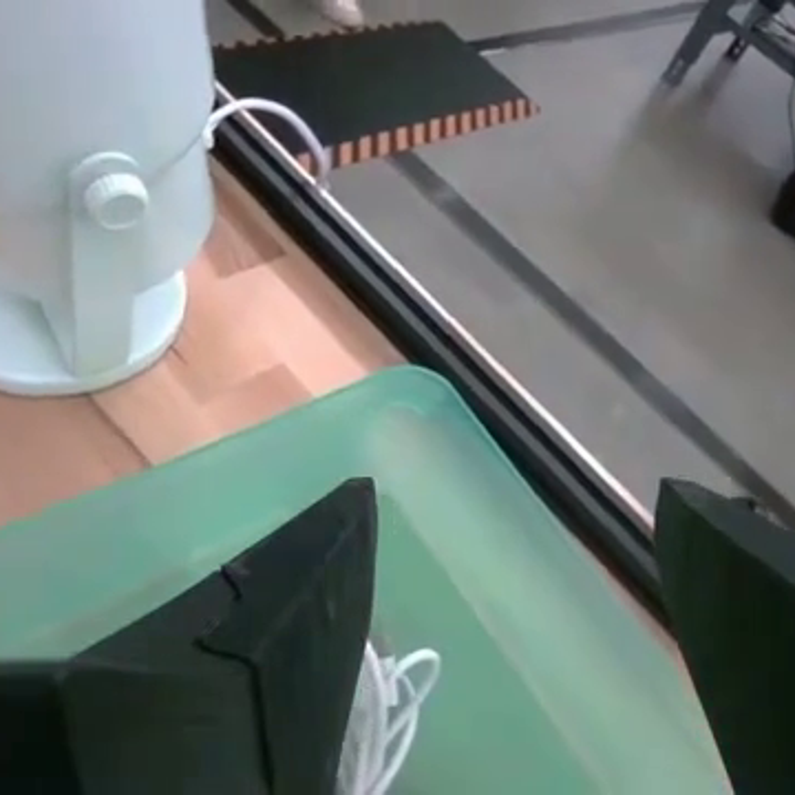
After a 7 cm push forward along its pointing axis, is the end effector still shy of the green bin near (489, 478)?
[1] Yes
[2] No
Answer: 1
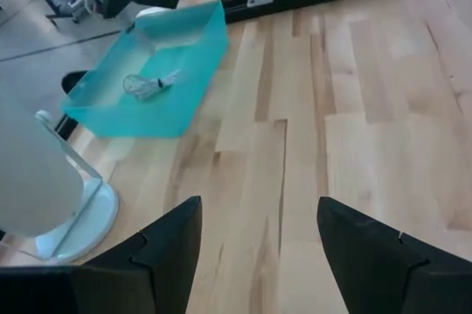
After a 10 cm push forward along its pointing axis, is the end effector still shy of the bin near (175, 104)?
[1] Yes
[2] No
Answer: 1
